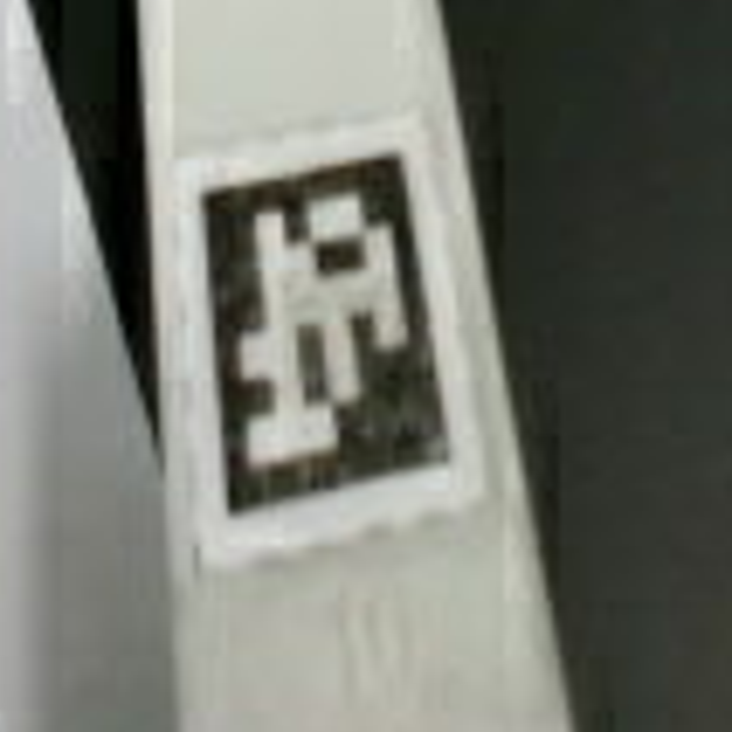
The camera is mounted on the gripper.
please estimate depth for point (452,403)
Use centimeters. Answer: The depth is 9.5 cm.
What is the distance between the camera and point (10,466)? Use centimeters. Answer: I'd say 12.3 cm.
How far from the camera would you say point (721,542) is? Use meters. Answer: Estimated at 0.126 m.
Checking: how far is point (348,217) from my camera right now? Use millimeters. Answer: Its depth is about 101 mm.
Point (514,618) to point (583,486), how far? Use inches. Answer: It comes to 1.6 in.
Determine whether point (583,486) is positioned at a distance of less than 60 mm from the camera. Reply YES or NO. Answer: NO
